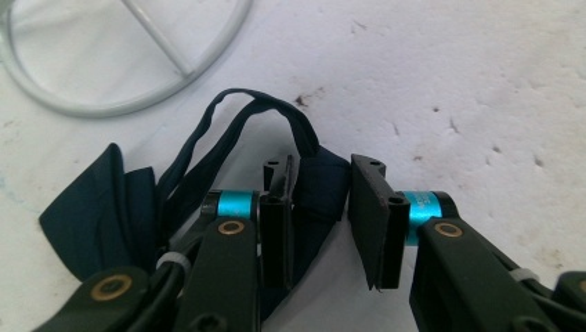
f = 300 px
> Point to a dark blue strap, then give the depth in metres.
column 208, row 159, 0.120 m
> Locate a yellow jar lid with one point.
not in this picture
